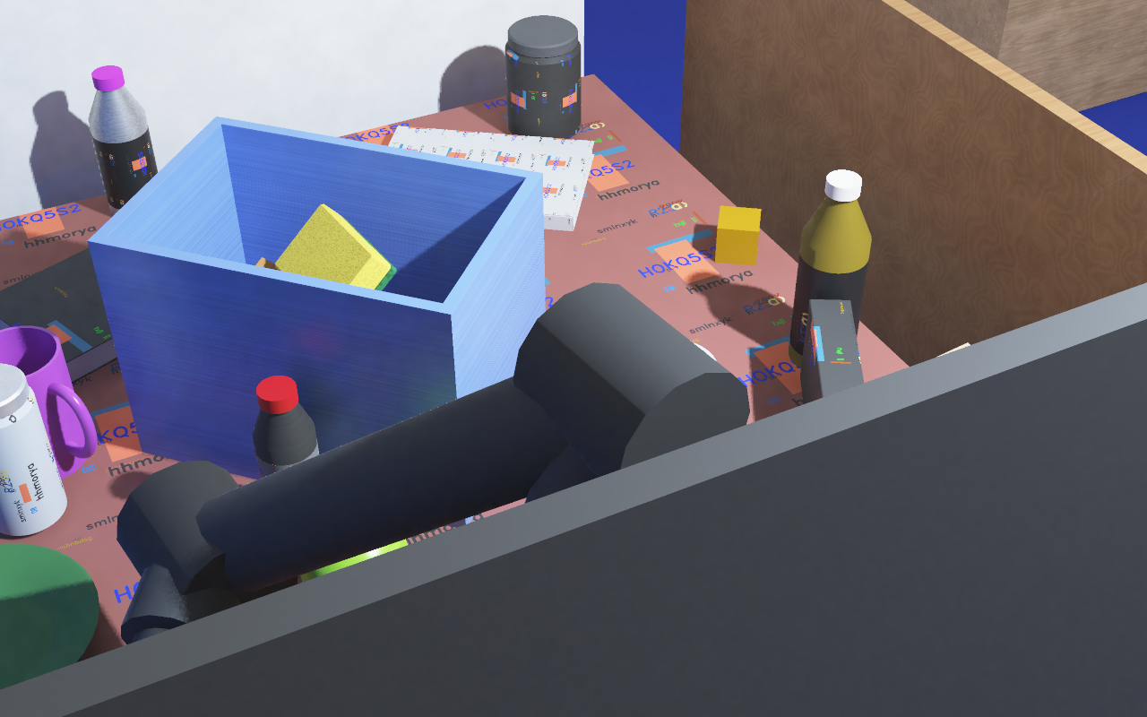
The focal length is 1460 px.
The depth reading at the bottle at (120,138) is 4.8 feet.
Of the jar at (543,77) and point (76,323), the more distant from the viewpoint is the jar at (543,77).
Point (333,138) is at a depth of 4.0 feet.
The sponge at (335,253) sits 3.8 feet from the camera.
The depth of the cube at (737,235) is 4.7 feet.
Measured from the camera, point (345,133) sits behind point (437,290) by 1.4 feet.
